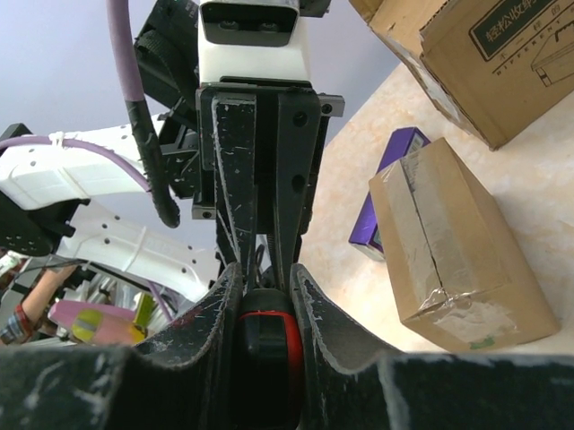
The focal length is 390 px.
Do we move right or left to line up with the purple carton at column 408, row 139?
right
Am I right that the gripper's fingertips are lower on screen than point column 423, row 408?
no
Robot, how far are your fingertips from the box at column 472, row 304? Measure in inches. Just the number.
8.8
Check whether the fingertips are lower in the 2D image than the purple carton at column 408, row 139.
yes
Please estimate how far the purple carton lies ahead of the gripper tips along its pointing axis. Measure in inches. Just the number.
13.7
